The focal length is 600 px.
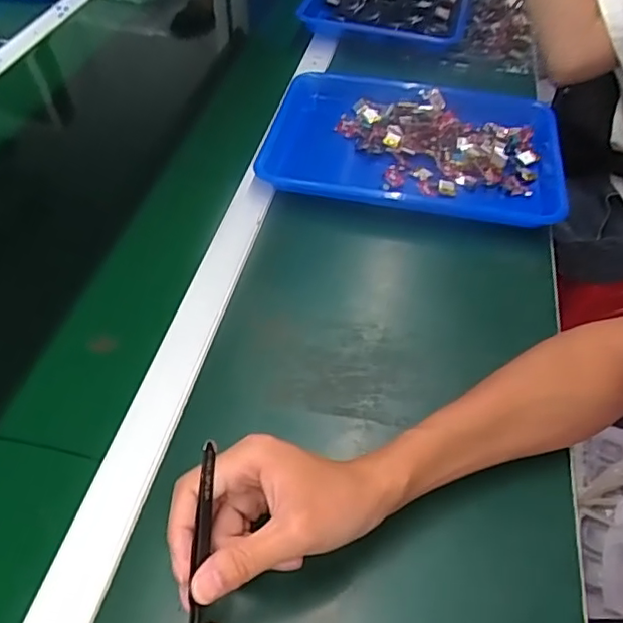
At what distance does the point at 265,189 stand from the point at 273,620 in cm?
42.6

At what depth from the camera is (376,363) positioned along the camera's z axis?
50.1 centimetres

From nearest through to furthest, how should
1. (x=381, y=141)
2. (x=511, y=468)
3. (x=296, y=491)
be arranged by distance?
1. (x=296, y=491)
2. (x=511, y=468)
3. (x=381, y=141)

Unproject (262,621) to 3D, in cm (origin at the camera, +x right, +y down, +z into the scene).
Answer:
(-3.0, 18.9, 36.2)

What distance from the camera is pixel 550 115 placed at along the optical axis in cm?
74.5

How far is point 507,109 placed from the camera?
0.749 metres

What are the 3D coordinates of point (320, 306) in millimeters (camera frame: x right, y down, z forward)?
(8, -4, 547)

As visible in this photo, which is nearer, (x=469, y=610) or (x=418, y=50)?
(x=469, y=610)

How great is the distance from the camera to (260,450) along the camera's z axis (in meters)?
0.355

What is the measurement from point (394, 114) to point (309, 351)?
0.360m

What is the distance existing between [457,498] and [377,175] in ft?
1.247

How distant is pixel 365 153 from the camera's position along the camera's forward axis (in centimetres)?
69.2

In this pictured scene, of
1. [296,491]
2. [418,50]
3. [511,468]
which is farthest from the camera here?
[418,50]

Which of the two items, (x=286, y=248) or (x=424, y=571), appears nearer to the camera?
(x=424, y=571)

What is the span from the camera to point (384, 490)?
366 millimetres

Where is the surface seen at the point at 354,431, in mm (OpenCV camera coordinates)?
(33, 93, 459)

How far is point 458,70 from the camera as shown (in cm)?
85.0

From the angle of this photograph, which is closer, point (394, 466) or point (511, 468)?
point (394, 466)

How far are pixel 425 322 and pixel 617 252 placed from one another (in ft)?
1.905

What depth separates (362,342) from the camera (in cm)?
51.8

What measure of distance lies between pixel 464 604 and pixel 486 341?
22.3 cm

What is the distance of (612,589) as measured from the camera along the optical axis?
84.3 cm

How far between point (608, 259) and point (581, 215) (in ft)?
0.291
